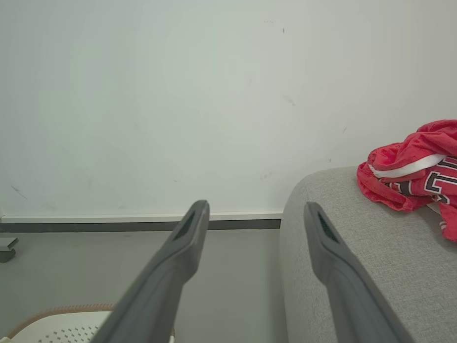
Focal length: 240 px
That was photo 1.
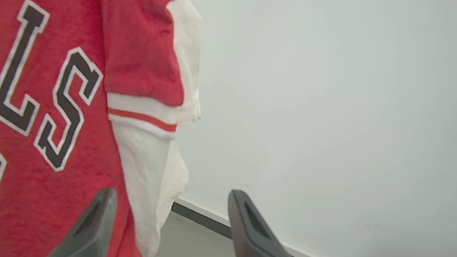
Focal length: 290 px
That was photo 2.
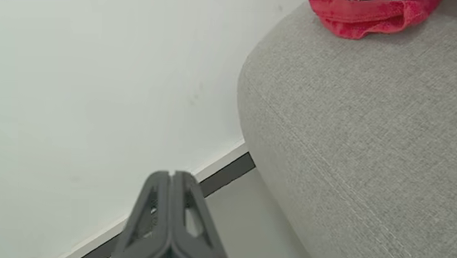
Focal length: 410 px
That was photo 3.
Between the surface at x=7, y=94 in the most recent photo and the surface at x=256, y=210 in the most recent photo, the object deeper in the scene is the surface at x=256, y=210 in the most recent photo.
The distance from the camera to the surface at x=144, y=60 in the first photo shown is 65.6 cm.
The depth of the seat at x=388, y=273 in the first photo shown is 22.4 cm.
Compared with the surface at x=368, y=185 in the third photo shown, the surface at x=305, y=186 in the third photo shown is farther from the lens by 6.1 cm.
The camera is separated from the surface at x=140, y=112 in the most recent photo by 73.0 cm.
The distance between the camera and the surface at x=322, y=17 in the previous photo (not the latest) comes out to 61.8 cm.
